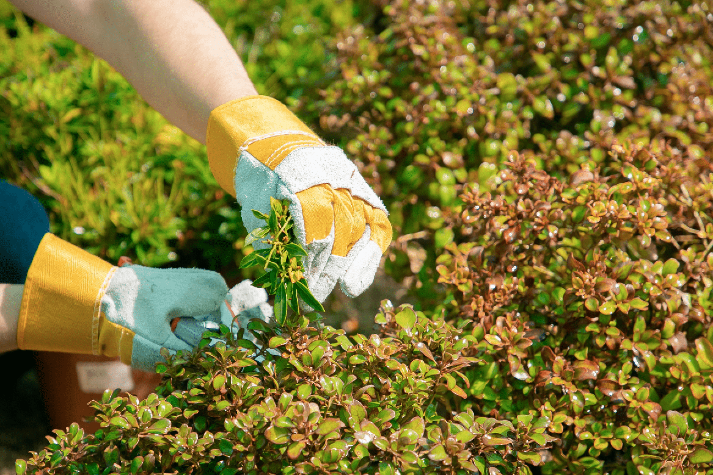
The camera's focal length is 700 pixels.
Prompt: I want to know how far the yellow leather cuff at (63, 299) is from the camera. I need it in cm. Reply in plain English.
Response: Along the camera's viewing axis, the yellow leather cuff at (63, 299) is 72.3cm out.

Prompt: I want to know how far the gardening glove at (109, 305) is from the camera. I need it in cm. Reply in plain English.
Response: Along the camera's viewing axis, the gardening glove at (109, 305) is 72.3cm out.

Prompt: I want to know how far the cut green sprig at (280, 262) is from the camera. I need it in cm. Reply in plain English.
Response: Along the camera's viewing axis, the cut green sprig at (280, 262) is 64.0cm out.

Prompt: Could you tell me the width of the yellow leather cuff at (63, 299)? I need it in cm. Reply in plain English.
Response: The width of the yellow leather cuff at (63, 299) is 11.2cm.

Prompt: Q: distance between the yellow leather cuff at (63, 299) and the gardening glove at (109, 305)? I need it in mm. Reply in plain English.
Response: From the yellow leather cuff at (63, 299) to the gardening glove at (109, 305) it is 48mm.

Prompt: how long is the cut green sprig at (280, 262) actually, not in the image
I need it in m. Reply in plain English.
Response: The longest side of the cut green sprig at (280, 262) is approximately 0.107m.

